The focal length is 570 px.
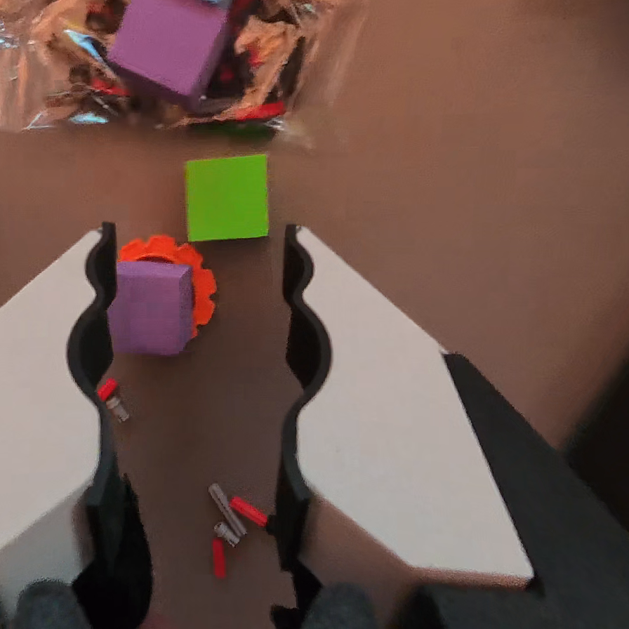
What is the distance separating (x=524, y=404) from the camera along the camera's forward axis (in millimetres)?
221

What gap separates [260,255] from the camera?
201mm

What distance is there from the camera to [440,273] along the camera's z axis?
0.679 ft

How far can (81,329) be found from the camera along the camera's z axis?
9.2cm

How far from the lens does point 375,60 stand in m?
0.188

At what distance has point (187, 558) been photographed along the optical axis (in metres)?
0.230

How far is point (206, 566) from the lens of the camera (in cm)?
23.2
